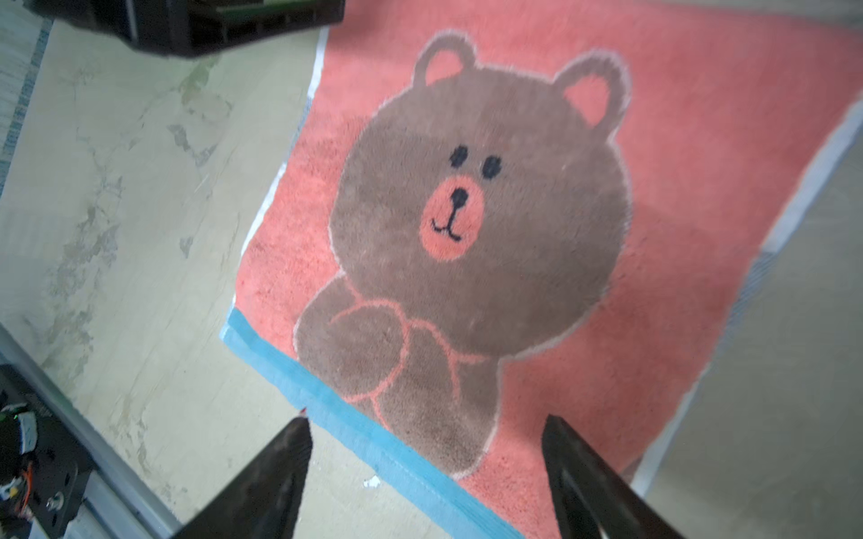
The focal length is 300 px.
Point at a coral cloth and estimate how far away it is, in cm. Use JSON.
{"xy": [546, 163], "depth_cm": 15.5}
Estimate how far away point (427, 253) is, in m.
0.174
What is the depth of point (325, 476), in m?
0.185
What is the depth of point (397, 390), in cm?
17.4
